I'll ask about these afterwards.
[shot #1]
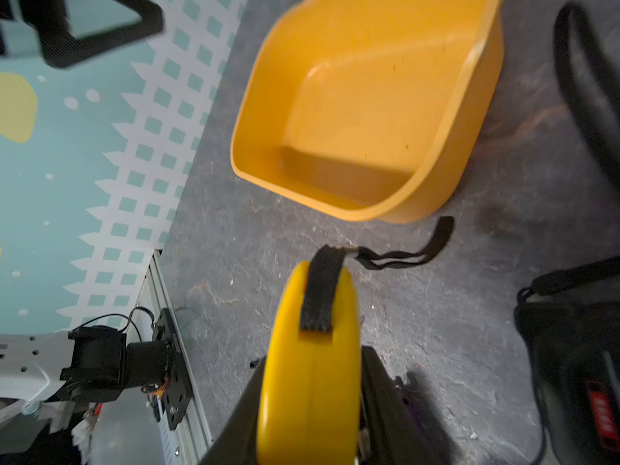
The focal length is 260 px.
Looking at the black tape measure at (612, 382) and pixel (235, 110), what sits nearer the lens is the black tape measure at (612, 382).
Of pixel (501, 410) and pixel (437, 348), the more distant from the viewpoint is pixel (437, 348).
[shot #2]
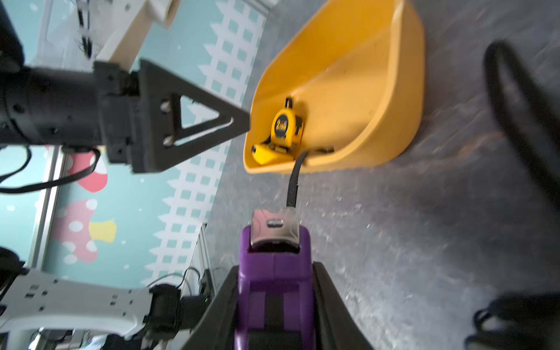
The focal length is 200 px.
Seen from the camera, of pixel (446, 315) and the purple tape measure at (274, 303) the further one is pixel (446, 315).
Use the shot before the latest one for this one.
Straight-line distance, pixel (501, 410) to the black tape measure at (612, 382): 0.07 m.
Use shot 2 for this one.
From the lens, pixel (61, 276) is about 0.58 m away.
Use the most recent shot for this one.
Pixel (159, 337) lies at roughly 0.38 m from the camera.
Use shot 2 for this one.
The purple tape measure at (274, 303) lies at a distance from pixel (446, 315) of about 0.13 m.
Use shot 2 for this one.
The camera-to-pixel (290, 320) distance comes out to 0.07 m.
